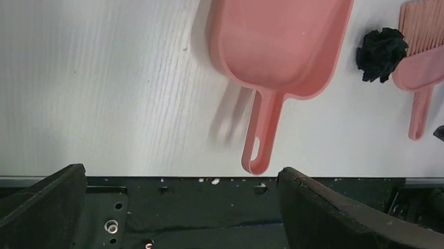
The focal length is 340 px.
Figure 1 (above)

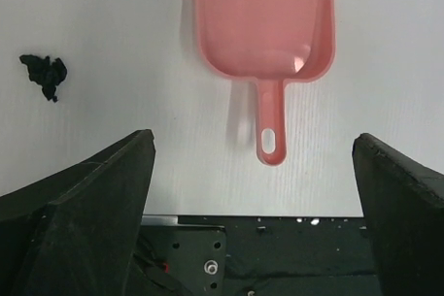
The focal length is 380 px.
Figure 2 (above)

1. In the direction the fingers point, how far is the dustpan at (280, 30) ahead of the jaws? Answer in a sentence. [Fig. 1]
The forward distance from the fingertips along the gripper's axis to the dustpan at (280, 30) is 20.3 centimetres.
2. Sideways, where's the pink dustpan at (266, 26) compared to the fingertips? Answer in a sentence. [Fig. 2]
The side offset from the fingertips to the pink dustpan at (266, 26) works out to 1.4 centimetres to the right.
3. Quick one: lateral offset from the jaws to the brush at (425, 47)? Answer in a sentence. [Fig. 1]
Seen from the wrist camera, the brush at (425, 47) is offset from the fingertips by 30.0 centimetres to the right.
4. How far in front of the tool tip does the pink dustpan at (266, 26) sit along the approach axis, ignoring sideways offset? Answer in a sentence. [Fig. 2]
The approach-axis offset between the TCP and the pink dustpan at (266, 26) is 22.3 centimetres.
